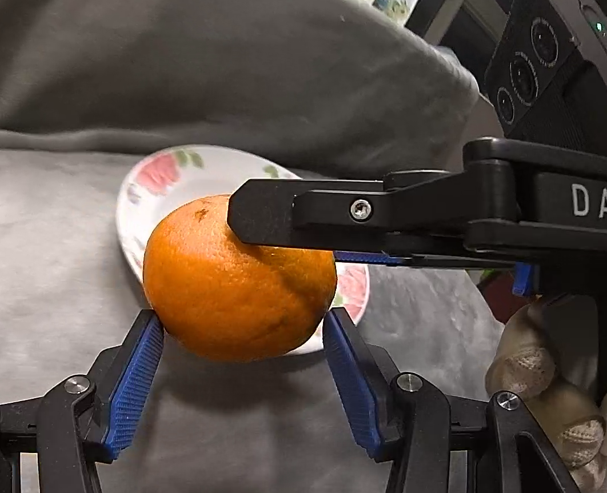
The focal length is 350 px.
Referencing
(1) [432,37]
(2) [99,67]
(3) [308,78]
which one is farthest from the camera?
(1) [432,37]

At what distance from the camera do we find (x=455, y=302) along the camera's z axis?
360 millimetres

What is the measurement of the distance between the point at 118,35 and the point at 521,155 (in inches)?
9.84

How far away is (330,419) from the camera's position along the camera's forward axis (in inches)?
7.64

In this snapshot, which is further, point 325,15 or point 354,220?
point 325,15

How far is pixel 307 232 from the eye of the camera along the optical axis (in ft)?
0.299

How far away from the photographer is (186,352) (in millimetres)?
179

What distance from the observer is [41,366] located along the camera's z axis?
0.422 ft

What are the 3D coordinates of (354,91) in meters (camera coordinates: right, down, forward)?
(0.057, -0.157, 0.334)

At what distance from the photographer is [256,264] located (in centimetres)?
10.0

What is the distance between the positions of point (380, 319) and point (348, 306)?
62 millimetres

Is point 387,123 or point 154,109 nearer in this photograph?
point 154,109

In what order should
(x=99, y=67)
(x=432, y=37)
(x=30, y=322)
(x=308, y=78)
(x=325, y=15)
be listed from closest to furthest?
(x=30, y=322) → (x=99, y=67) → (x=325, y=15) → (x=308, y=78) → (x=432, y=37)

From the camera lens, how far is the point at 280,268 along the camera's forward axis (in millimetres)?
102

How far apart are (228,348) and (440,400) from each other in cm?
6.4

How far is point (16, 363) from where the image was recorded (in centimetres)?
12.1

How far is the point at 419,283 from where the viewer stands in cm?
34.8

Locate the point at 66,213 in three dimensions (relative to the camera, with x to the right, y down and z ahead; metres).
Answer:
(-0.154, -0.020, 0.192)

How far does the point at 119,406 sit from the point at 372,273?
0.273m

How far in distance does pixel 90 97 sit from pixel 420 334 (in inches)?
13.32

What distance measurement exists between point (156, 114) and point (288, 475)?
0.284m

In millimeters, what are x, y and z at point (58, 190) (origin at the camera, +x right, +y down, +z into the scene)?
(-170, -38, 199)

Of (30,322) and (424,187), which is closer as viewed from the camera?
(424,187)
